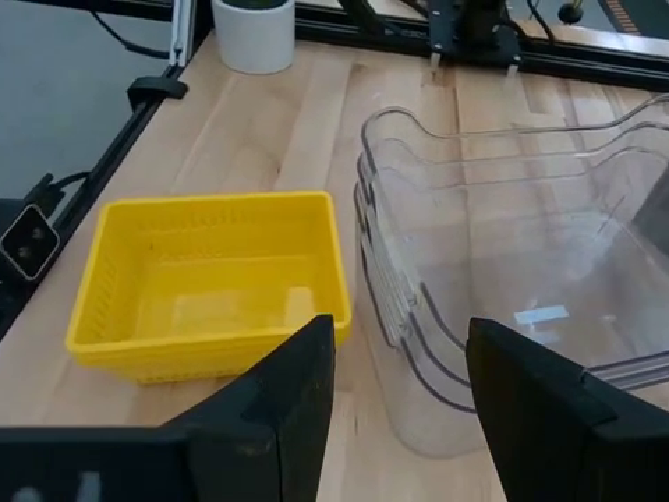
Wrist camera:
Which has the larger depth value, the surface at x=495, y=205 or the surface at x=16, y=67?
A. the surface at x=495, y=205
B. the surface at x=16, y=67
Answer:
B
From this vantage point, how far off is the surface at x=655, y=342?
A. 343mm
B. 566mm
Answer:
A
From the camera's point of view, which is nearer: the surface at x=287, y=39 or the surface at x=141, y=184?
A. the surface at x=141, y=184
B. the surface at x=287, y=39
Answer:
A
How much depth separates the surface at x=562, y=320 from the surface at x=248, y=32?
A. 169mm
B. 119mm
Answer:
A
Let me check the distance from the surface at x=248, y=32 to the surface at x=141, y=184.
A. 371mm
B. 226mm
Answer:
B
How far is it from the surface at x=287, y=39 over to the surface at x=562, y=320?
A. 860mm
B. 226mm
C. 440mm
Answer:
C
